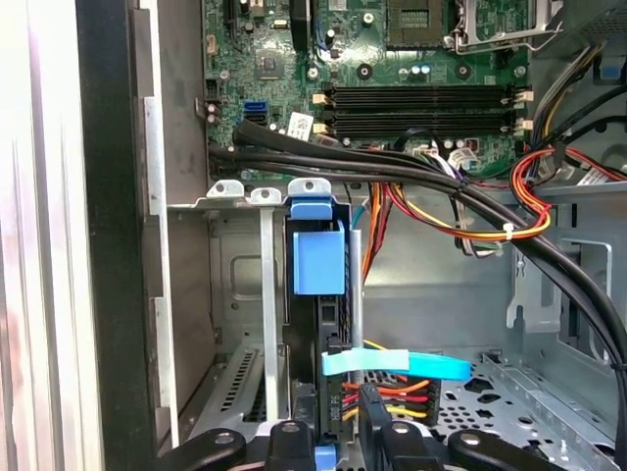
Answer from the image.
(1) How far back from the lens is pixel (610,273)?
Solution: Approximately 21.6 cm.
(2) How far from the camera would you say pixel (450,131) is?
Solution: 28.8 cm from the camera.
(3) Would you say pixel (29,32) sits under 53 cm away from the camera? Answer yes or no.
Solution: Yes.
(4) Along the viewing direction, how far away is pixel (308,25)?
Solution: It's 23.1 cm away.
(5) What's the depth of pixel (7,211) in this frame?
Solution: It's about 31.3 cm away.
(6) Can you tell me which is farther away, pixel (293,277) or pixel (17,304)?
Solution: pixel (17,304)
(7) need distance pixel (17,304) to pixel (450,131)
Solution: That's roughly 37.6 cm.
